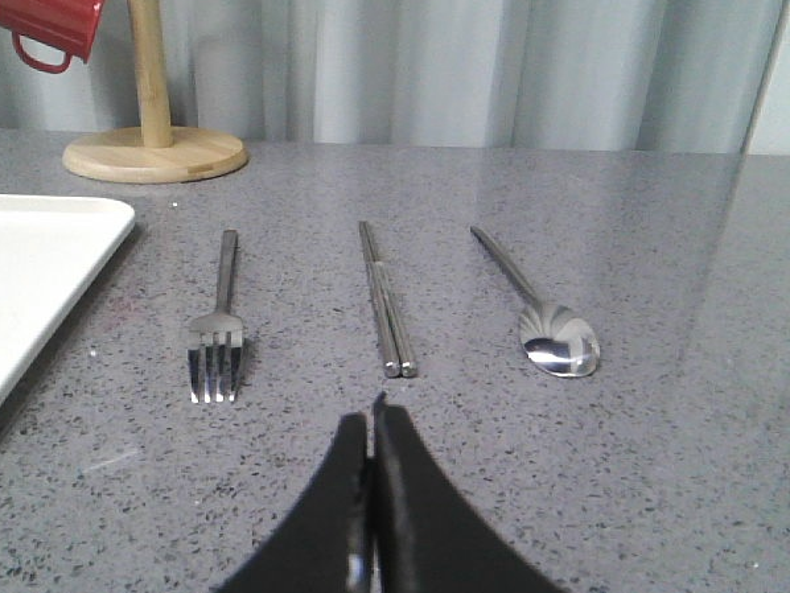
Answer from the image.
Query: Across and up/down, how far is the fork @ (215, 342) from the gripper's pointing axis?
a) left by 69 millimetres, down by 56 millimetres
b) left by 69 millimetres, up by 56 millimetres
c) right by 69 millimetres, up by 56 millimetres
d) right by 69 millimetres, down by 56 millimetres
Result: a
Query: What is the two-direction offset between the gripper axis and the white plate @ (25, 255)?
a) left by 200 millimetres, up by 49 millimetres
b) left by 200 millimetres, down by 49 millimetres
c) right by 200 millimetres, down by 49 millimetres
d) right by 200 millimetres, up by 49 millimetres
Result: b
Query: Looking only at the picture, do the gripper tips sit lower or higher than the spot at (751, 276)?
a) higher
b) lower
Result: b
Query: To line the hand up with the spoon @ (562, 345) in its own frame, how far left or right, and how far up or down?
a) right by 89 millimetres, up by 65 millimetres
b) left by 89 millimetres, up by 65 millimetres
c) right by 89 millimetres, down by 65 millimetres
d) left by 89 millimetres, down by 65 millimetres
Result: c
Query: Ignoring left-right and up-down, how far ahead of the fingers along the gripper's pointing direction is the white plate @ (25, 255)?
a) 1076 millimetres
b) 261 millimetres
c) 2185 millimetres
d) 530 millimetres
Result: b
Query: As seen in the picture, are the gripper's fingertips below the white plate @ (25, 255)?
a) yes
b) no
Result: a
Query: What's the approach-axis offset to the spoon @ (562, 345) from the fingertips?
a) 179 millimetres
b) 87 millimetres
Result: a
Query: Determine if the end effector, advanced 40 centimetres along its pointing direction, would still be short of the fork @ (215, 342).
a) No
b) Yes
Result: a
